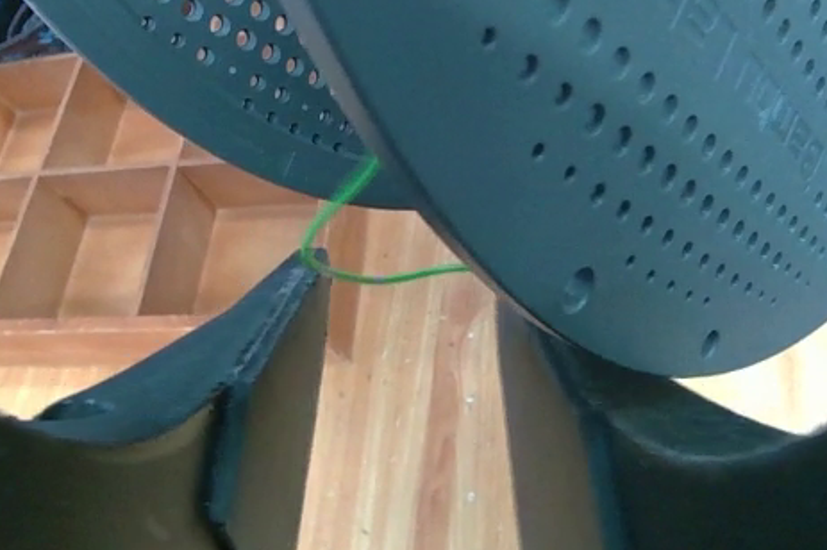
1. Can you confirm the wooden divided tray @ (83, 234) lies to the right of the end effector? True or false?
false
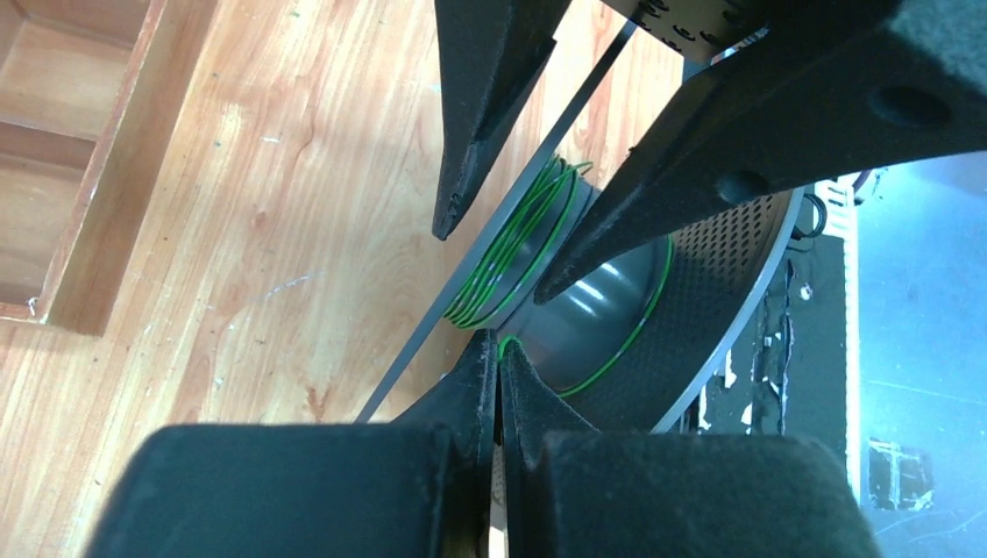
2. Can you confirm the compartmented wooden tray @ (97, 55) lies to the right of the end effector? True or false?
false
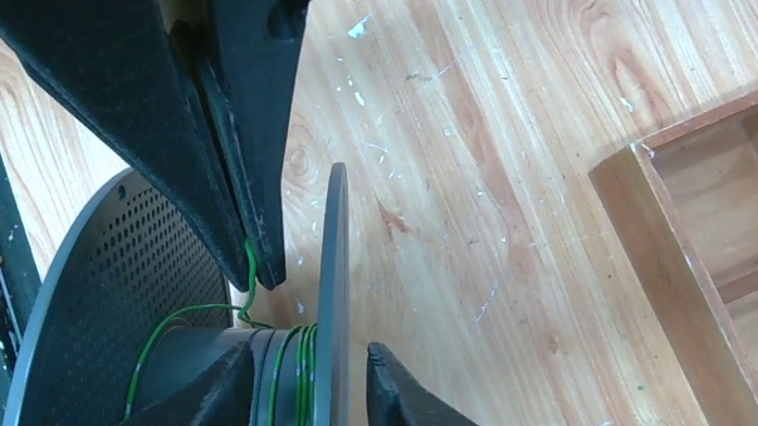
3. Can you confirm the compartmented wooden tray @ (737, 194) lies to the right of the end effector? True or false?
true
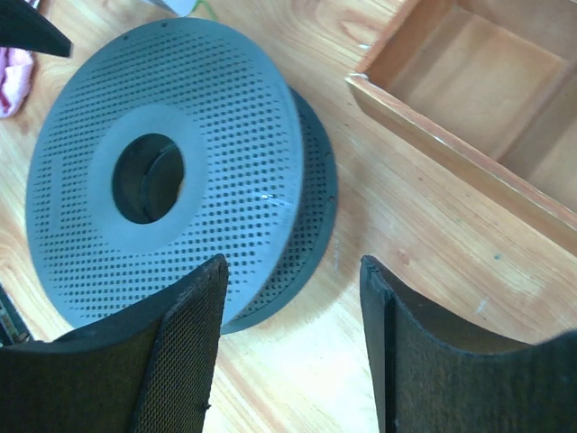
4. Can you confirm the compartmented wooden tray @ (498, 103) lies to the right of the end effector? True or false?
true
